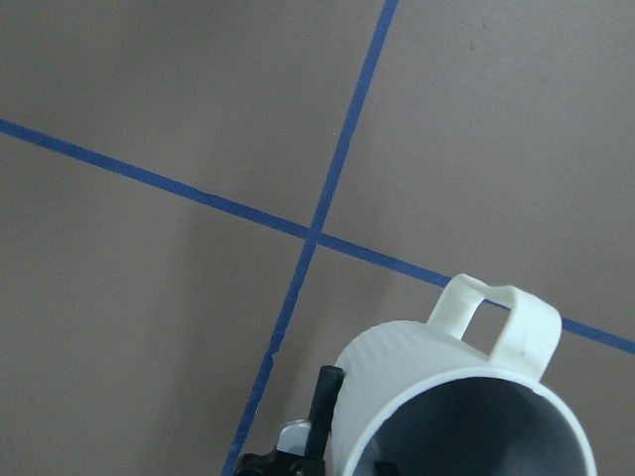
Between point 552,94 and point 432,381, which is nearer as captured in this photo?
point 432,381

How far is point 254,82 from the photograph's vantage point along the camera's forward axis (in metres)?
0.368

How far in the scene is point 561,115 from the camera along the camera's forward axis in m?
0.379

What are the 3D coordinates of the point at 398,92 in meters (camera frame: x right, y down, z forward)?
(0.065, -0.120, 0.373)

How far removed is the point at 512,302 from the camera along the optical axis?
0.643ft

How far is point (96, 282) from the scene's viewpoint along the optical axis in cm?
36.8

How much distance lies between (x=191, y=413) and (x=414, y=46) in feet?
1.140

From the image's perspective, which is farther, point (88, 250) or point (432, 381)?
point (88, 250)

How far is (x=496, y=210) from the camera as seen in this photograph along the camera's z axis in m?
0.379

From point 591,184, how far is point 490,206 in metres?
0.087

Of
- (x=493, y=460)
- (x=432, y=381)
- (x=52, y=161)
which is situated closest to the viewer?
(x=432, y=381)

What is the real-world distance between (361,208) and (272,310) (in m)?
0.110

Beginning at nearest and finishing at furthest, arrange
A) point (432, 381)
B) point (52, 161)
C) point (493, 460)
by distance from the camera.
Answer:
point (432, 381) → point (493, 460) → point (52, 161)

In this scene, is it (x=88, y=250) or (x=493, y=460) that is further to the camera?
(x=88, y=250)

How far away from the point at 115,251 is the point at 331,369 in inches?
9.44

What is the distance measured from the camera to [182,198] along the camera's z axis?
1.210 ft

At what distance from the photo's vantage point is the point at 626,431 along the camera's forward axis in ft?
1.280

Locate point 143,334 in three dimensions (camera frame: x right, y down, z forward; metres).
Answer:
(-0.140, 0.076, 0.371)

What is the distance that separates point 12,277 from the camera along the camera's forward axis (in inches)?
14.38

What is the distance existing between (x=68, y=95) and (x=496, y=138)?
13.54 inches

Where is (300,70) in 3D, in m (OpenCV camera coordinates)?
(-0.014, -0.136, 0.369)

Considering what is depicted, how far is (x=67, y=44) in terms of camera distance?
0.362m

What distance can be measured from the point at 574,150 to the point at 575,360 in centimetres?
17.6
